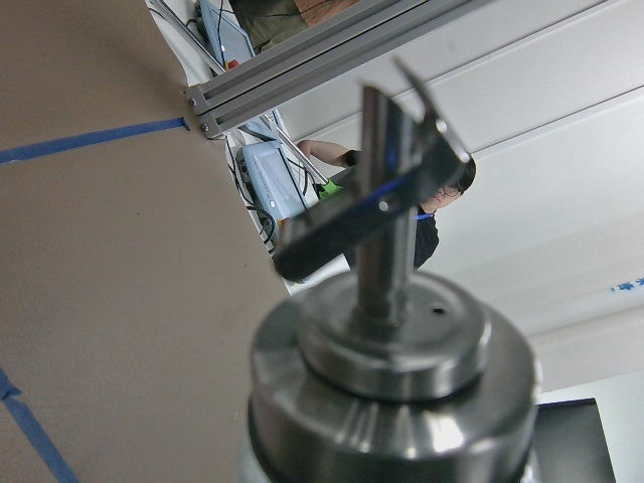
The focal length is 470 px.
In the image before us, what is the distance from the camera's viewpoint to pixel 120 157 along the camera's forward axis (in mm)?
424

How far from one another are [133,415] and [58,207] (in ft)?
0.528

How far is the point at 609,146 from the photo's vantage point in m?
2.244

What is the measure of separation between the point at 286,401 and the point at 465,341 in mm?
54

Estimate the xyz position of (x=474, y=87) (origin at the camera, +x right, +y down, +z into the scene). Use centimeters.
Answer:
(74.0, -74.8, 227.5)

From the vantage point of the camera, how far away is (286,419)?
13.0 cm

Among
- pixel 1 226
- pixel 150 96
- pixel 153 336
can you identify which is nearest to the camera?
pixel 1 226

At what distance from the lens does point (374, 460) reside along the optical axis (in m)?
0.118

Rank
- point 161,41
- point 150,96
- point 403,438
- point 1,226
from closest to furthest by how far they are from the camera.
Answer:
point 403,438, point 1,226, point 150,96, point 161,41

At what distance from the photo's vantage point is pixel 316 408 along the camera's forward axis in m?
0.130

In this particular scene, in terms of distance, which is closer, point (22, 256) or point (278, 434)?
point (278, 434)

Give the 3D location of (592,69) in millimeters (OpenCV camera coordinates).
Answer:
(1248, -789, 2151)

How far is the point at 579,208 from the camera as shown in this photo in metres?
2.369

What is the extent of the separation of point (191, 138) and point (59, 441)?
1.195 feet

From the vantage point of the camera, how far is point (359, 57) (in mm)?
516

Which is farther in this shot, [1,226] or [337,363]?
[1,226]

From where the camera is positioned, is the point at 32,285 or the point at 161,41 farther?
the point at 161,41

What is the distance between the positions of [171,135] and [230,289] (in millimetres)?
184

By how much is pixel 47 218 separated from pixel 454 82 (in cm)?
226.0

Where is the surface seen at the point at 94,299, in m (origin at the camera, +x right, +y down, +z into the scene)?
(-0.168, 0.044, 0.341)

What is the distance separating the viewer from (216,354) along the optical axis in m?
0.458

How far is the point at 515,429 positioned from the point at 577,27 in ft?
8.155

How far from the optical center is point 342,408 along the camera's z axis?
0.128 meters
